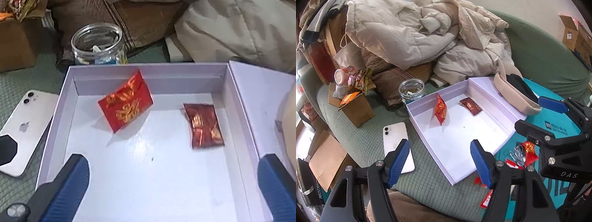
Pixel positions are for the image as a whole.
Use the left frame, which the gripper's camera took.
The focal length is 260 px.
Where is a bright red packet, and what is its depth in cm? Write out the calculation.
Pixel: (127, 103)
Edge pixels: (105, 119), (147, 85)
Size in pixels = √((147 − 105)² + (119 − 85)²) = 54 px
Actual size ≈ 7.2 cm
Depth = focal length × actual size / size in pixels = 260 × 7.2 / 54 = 34.7 cm
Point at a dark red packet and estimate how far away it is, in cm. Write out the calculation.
Pixel: (205, 125)
Edge pixels: (190, 127), (218, 122)
Size in pixels = √((218 − 190)² + (127 − 122)²) = 28 px
Actual size ≈ 3.8 cm
Depth = focal length × actual size / size in pixels = 260 × 3.8 / 28 = 35.3 cm
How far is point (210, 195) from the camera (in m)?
0.272
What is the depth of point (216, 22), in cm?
39.9
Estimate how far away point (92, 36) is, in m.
0.384
